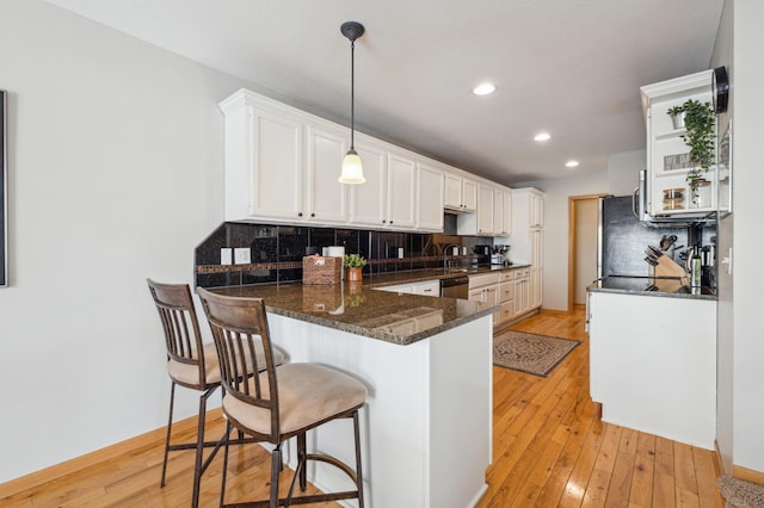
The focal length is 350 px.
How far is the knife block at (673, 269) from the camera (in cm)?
320.3
